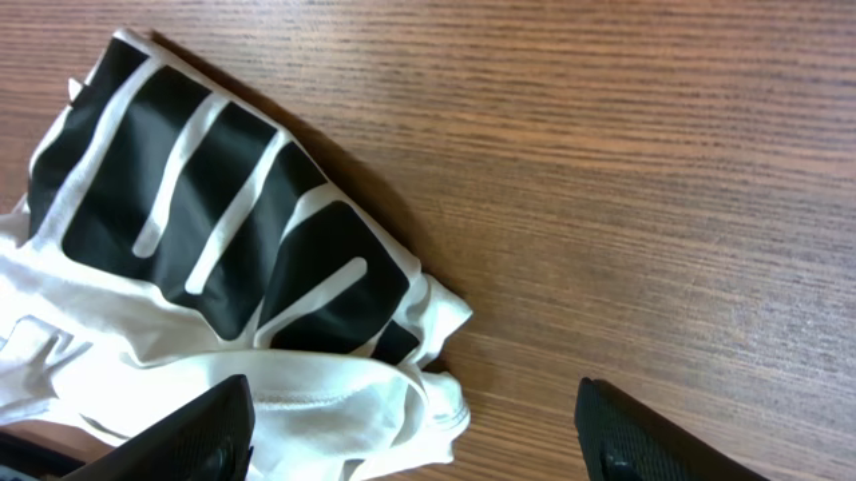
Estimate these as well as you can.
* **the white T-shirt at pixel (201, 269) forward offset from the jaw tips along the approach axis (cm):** 7.5
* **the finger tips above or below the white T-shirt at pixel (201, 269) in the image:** below
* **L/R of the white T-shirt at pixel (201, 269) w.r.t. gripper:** left
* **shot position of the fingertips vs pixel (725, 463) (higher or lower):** higher
